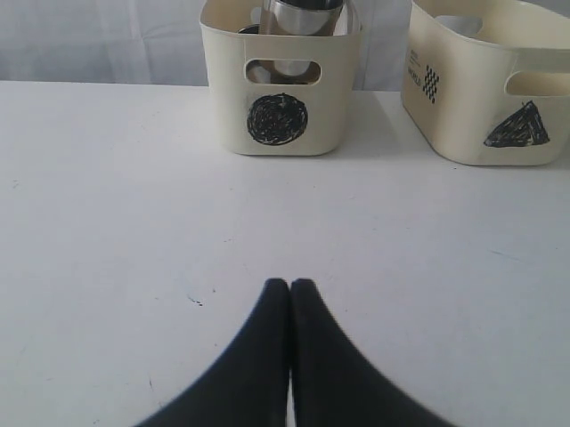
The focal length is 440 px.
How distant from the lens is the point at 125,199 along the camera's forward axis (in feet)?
1.437

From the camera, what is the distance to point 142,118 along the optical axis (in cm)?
59.3

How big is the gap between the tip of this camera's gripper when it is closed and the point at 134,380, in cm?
20.2

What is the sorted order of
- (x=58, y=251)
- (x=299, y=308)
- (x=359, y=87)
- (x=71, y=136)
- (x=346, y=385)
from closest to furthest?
(x=346, y=385)
(x=299, y=308)
(x=58, y=251)
(x=71, y=136)
(x=359, y=87)

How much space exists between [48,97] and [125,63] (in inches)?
6.13

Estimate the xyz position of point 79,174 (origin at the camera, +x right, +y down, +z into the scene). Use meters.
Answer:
(-0.218, -0.021, 0.473)

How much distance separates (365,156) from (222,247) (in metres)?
0.230

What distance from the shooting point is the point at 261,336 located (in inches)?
3.39

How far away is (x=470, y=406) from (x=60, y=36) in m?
0.767

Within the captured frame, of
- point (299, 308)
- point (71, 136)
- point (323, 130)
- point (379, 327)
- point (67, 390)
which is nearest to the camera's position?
point (299, 308)

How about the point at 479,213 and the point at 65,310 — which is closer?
the point at 65,310

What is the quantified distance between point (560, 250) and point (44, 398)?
42.2 cm

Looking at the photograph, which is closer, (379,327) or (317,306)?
(317,306)

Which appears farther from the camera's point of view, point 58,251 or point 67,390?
point 58,251

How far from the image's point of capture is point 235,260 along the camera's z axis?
36.9cm

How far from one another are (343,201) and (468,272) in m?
0.136

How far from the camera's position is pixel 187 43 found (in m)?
0.734

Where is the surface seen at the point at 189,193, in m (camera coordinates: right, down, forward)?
(-0.097, -0.001, 0.451)

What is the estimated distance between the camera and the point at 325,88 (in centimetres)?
46.0

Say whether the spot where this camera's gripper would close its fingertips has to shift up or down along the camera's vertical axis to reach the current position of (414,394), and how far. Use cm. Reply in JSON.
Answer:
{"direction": "down", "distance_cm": 9.3}

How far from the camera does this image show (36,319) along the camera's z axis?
1.023ft

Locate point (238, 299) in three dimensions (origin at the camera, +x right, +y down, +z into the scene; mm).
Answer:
(-34, 80, 333)

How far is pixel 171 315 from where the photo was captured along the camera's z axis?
319mm

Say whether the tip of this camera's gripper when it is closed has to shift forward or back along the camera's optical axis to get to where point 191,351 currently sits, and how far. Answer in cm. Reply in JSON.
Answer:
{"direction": "forward", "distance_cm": 17.5}

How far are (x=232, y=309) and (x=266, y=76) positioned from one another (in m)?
0.248

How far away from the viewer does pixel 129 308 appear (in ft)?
1.061

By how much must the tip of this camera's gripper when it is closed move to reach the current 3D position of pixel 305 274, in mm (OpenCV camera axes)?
(16, 34, 239)
